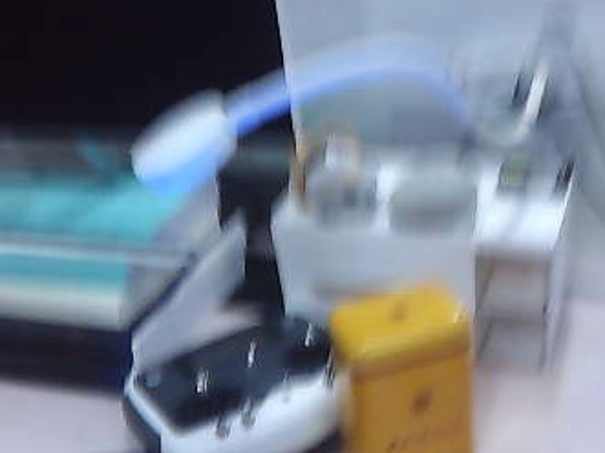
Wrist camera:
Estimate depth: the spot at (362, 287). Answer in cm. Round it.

70 cm

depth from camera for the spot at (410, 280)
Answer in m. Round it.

0.67 m

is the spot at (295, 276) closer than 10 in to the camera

no

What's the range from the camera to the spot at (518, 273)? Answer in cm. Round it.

64 cm

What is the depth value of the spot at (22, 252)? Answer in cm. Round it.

74 cm

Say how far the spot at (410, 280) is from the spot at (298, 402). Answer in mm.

153 mm

